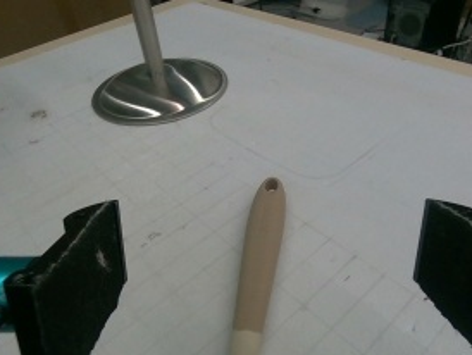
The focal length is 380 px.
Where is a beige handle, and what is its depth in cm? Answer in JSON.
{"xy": [264, 226], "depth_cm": 23.0}
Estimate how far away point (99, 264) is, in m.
0.085
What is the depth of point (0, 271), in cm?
7.2
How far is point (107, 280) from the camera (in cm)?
8.9
